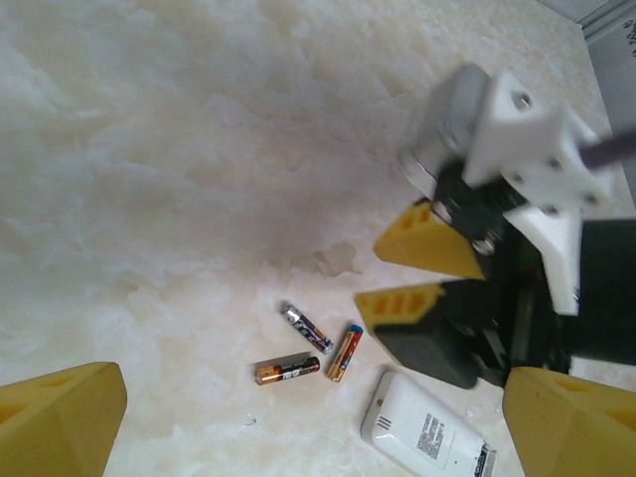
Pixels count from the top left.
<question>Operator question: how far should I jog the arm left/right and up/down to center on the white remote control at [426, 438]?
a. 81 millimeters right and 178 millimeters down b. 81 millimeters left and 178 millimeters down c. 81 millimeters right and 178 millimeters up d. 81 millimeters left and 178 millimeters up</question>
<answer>a. 81 millimeters right and 178 millimeters down</answer>
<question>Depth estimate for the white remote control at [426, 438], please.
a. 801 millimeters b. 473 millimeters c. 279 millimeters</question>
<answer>c. 279 millimeters</answer>
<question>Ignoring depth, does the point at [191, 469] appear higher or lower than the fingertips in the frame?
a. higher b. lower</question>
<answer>b. lower</answer>
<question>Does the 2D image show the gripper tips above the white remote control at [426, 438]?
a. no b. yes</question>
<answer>b. yes</answer>
